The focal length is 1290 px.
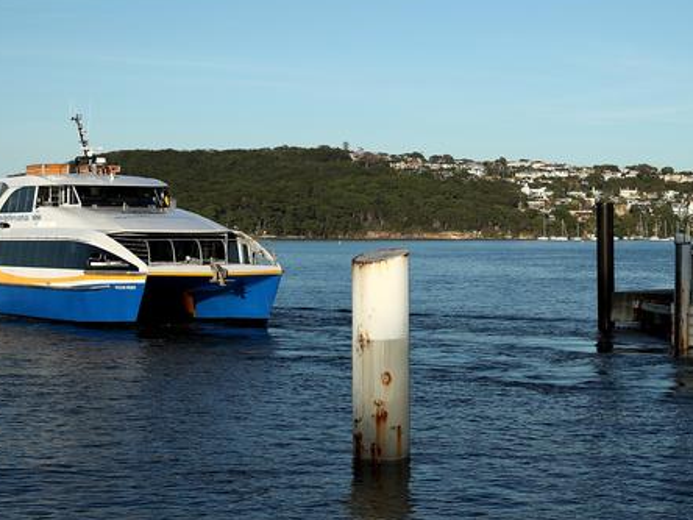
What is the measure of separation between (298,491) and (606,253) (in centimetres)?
2506

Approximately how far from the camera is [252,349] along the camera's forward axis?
37777mm

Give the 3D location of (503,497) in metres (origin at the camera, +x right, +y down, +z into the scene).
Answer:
(2.29, 3.47, 18.82)

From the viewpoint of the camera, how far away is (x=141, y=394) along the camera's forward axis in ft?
94.9

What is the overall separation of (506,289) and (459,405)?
50.5 m

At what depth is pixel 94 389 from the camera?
2960cm

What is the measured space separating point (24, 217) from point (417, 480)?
2942 cm

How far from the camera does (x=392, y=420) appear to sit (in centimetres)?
1761

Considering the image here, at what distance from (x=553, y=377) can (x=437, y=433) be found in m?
9.35

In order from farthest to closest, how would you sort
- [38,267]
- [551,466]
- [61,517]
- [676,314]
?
1. [38,267]
2. [676,314]
3. [551,466]
4. [61,517]

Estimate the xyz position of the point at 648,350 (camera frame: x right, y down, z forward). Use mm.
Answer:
(8903, 2669, 38015)

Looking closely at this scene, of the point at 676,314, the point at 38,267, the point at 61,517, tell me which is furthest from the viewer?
the point at 38,267

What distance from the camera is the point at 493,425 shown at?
81.3 feet

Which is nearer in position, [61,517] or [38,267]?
[61,517]

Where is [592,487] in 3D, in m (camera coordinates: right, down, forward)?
(3.71, 3.44, 19.44)

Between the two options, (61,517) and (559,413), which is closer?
(61,517)

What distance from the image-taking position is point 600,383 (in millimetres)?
31174

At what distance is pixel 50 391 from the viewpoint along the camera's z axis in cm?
2927

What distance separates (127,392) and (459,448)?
9.74 meters

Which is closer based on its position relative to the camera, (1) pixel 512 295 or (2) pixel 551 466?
(2) pixel 551 466

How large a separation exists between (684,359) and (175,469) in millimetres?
18396

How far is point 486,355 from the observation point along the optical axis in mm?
37248

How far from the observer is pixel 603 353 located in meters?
37.9
